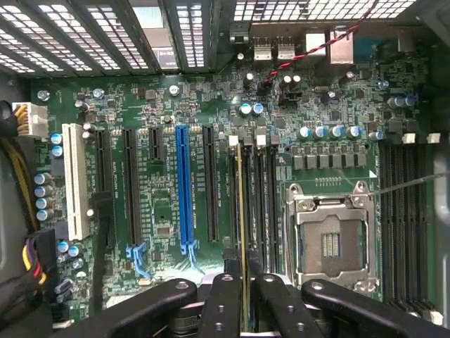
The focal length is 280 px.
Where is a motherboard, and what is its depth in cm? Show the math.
Pixel: (183, 174)
Endpoints: (44, 199), (426, 172)
Size in the image = √((426 - 44)² + (199 - 172)²) = 383 px
Actual size ≈ 30.9 cm
Distance from the camera = focal length · actual size / size in the image = 280 · 30.9 / 383 = 22.6 cm
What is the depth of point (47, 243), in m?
0.205
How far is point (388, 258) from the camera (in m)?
0.229
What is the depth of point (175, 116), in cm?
21.9
